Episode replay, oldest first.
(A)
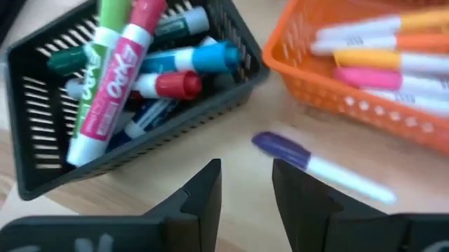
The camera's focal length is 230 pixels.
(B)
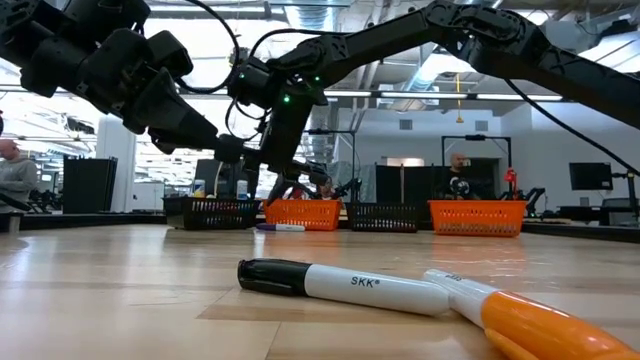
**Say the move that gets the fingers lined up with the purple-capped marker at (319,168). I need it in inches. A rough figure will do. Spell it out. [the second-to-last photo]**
right by two inches, down by one inch

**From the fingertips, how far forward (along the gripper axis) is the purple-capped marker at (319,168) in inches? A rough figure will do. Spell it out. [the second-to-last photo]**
one inch

